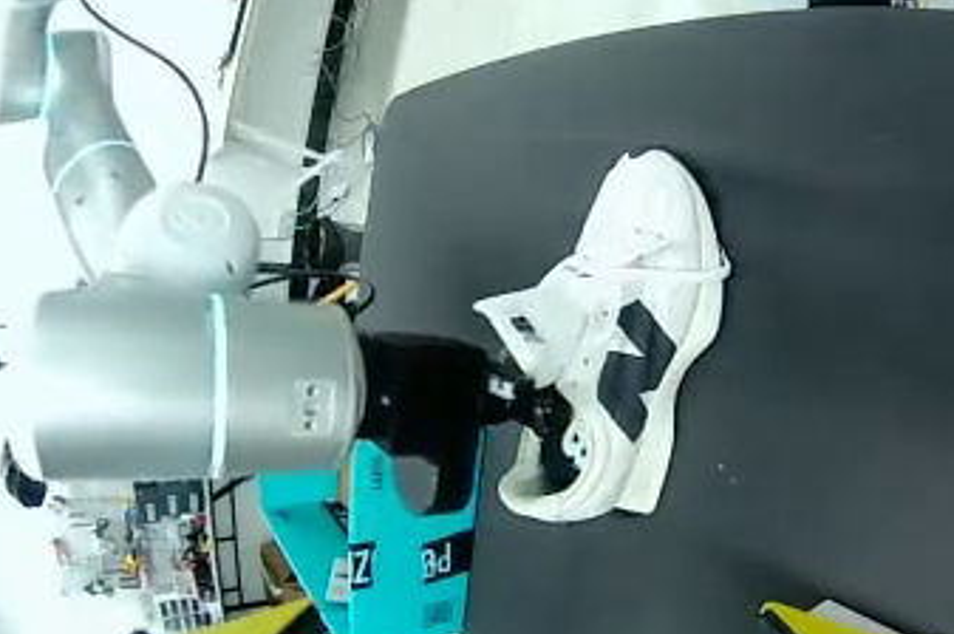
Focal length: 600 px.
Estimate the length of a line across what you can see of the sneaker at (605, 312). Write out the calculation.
True size ≈ 24.5 cm
Opposite edges: (592, 204), (631, 510)
Size in the image = √((631 − 592)² + (510 − 204)²) = 308 px
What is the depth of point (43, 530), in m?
2.526
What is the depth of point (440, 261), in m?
0.715
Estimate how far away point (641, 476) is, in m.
0.467
